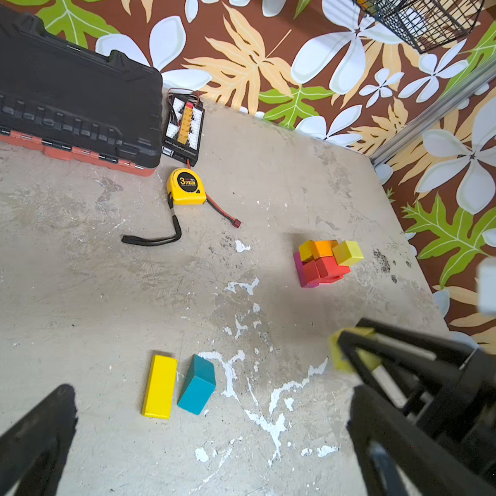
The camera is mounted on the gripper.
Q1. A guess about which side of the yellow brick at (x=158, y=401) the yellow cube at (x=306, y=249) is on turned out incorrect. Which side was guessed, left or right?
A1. left

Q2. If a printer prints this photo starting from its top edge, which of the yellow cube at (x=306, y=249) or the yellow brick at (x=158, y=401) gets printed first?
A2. the yellow cube

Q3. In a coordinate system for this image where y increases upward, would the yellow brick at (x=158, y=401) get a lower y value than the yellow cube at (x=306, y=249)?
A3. yes

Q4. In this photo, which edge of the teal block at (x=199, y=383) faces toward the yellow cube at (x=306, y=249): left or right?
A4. right

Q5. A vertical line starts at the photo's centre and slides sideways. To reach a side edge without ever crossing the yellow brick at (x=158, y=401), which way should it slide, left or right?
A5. right

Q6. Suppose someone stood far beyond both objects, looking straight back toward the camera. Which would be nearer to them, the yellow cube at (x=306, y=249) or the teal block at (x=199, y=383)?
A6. the yellow cube

